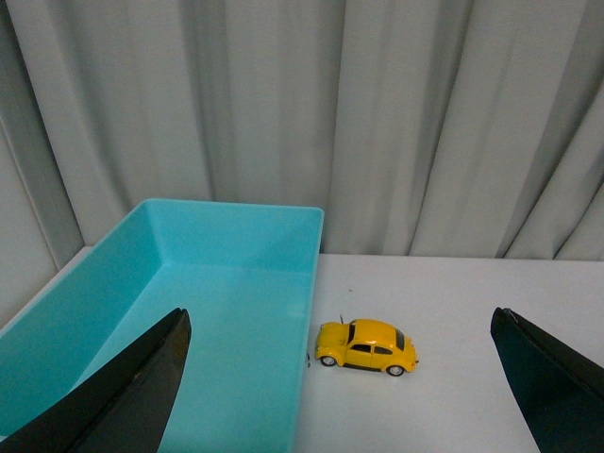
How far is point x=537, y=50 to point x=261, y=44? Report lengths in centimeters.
29.1 cm.
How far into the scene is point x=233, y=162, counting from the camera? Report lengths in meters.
0.498 m.
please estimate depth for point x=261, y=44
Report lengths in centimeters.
41.0 cm.
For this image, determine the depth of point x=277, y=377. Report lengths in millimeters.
386 mm.
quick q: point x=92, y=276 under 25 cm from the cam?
Nope.
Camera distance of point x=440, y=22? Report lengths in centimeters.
39.8 cm.
